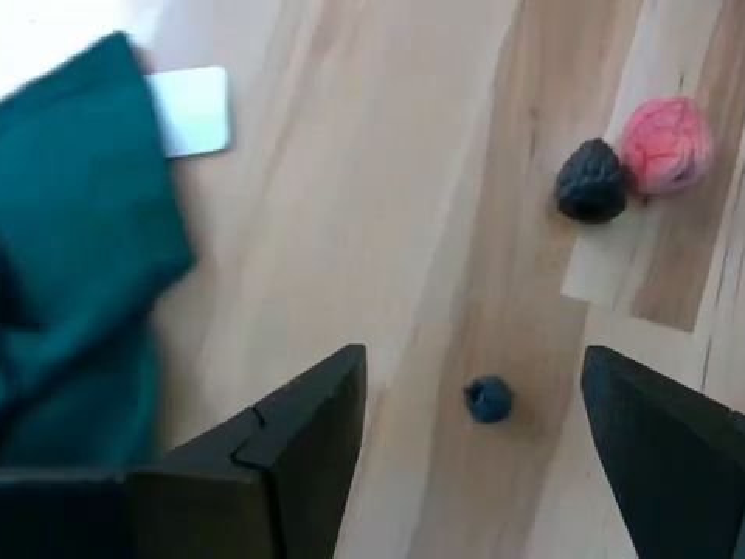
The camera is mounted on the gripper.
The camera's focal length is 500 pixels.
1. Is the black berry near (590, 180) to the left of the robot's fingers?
no
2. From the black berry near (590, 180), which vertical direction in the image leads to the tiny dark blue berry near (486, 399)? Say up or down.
down
